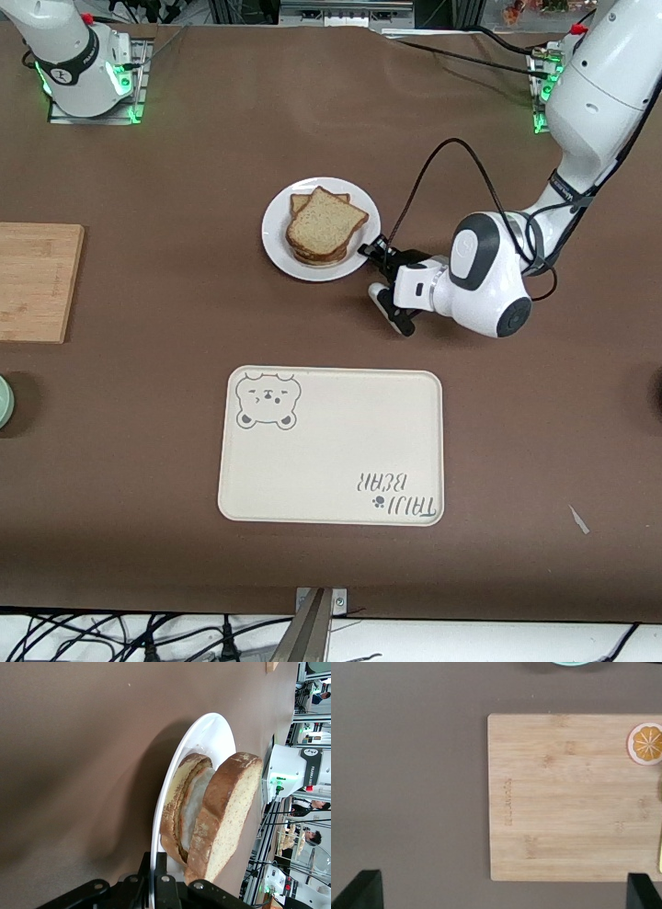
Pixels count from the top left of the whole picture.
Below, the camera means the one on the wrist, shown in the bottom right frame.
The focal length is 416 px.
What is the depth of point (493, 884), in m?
0.603
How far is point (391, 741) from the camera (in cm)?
57.4
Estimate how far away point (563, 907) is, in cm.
60.7
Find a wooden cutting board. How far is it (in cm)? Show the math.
Location: (577, 795)
Endpoints: (610, 715), (610, 881)
Size in pixels = 881 - 715 = 166 px
Physical size ≈ 23.8 cm
Distance = focal length × physical size / size in pixels = 416 × 23.8 / 166 = 59.6 cm
